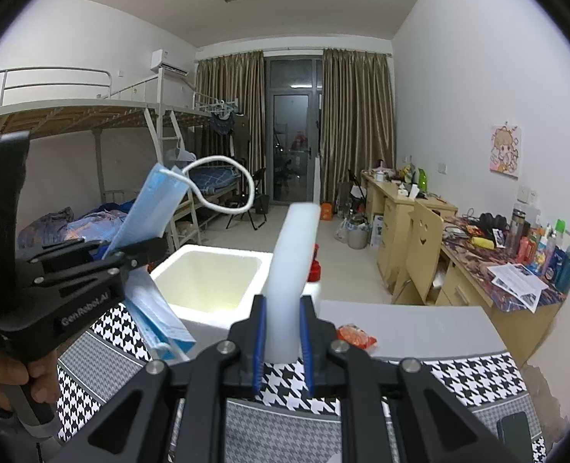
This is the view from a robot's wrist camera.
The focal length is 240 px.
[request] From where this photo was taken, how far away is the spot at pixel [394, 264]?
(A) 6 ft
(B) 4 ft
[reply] A
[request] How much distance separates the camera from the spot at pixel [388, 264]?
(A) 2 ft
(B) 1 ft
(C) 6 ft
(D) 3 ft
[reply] C
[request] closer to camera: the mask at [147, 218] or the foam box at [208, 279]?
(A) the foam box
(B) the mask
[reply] B
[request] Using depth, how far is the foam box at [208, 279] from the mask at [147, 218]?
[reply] 1 ft.
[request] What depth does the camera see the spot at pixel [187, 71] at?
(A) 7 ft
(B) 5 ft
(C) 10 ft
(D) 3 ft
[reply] C
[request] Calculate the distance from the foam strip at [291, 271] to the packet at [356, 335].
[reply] 1 ft.
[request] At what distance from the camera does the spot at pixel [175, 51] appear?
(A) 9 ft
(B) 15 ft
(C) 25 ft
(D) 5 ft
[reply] A
